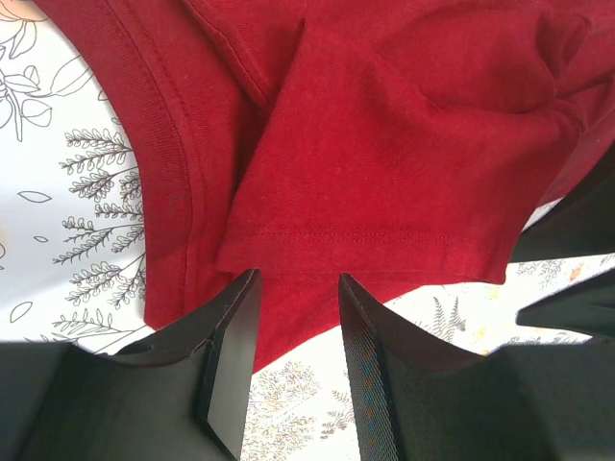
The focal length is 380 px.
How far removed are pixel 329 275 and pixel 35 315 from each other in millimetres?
133

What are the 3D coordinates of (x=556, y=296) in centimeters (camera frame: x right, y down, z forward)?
(14.7, 3.5, 21.2)

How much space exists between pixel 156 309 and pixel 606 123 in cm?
30.8

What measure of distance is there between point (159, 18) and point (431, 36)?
0.419ft

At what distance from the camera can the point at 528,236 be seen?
0.829 feet

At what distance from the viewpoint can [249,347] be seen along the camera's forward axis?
123 millimetres

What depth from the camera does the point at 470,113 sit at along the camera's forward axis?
201 millimetres

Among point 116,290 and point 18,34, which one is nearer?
point 18,34

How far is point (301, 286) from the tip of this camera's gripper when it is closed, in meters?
0.045

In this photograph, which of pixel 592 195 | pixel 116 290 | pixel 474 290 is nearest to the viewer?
pixel 116 290

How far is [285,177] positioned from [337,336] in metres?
0.133

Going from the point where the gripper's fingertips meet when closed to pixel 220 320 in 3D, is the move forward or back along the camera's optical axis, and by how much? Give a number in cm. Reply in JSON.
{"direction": "back", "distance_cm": 5.6}

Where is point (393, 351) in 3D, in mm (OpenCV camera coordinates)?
(18, 22, 72)

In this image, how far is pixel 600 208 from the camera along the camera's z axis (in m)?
0.231

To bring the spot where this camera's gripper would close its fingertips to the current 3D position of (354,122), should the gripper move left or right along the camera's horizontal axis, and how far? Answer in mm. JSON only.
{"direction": "right", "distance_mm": 26}

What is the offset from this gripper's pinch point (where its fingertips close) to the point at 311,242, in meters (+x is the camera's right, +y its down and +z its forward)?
(0.007, -0.014, 0.037)

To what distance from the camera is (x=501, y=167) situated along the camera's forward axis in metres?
0.223

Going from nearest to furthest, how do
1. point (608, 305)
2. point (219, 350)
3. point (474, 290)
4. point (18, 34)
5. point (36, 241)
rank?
1. point (219, 350)
2. point (18, 34)
3. point (36, 241)
4. point (608, 305)
5. point (474, 290)

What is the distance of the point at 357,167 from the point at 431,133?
0.042m

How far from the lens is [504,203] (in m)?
0.233

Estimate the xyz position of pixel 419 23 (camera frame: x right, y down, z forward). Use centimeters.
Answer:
(5.6, -9.8, 17.4)

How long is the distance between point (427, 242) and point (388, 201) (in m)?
0.036

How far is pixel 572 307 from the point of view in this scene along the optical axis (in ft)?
0.689

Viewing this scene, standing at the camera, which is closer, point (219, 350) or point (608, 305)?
point (219, 350)

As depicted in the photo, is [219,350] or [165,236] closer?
[219,350]

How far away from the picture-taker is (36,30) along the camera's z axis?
12.2 cm

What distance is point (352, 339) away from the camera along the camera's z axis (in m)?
0.106
